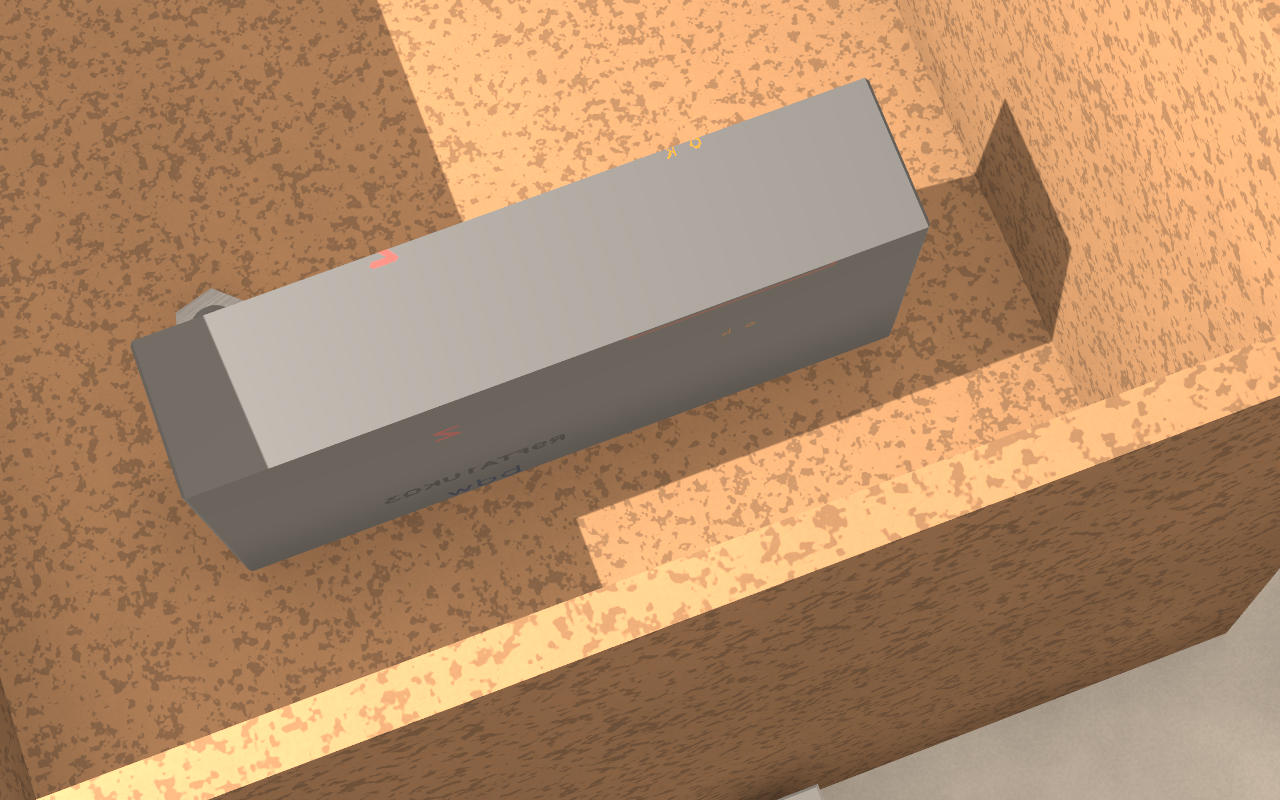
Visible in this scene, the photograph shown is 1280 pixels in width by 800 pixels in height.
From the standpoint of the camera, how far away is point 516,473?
0.62 metres

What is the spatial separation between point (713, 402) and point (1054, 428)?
9.36 inches

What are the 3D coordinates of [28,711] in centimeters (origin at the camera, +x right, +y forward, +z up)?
(-15.3, 60.3, -7.8)

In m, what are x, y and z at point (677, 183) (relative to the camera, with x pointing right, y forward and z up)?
(0.008, 0.542, 0.049)

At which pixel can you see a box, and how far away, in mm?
(537, 327), 534 mm

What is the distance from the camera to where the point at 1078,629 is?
1.707 ft

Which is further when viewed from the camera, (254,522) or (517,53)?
(517,53)

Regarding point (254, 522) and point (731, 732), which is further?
point (254, 522)

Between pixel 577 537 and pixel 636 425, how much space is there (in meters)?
0.03

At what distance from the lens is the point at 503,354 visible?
1.746 ft

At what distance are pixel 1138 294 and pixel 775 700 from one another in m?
0.14

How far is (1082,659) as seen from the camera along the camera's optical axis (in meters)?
0.56

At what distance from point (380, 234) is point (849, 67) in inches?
5.28

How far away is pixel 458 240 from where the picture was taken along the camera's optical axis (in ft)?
1.77

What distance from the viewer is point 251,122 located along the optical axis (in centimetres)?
65.4

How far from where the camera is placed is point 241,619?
609 mm

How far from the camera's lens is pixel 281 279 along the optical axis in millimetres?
639

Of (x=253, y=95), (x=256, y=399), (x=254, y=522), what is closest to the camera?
(x=256, y=399)
